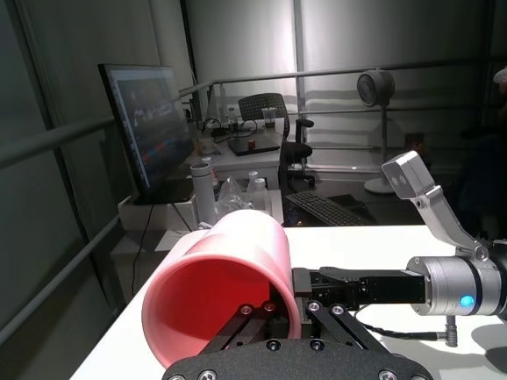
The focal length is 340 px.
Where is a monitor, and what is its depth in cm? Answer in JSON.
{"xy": [142, 93], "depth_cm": 108.9}
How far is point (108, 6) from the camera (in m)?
1.77
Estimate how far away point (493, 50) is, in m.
2.82
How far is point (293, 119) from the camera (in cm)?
338.1
